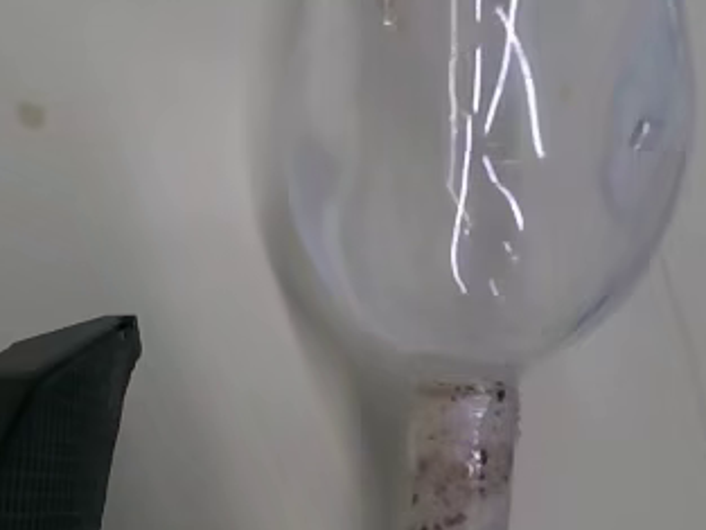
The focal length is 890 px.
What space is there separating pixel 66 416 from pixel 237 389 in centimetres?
8.5

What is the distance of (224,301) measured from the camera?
0.540ft

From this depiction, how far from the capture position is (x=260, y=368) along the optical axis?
0.548 feet

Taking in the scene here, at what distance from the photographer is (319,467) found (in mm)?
171

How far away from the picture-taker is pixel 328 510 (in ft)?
0.564

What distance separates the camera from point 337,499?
0.173 m

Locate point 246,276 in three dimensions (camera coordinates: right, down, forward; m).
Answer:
(-0.020, 0.002, 0.168)

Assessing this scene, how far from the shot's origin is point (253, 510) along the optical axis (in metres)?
0.163

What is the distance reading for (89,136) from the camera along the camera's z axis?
0.502 feet

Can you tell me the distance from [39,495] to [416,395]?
8.6 centimetres

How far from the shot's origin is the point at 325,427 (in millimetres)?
173

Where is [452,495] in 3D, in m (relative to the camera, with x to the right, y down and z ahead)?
(0.016, 0.038, 0.147)

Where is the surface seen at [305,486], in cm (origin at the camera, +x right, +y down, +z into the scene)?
(-0.9, 4.2, 16.9)

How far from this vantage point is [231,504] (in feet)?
0.525
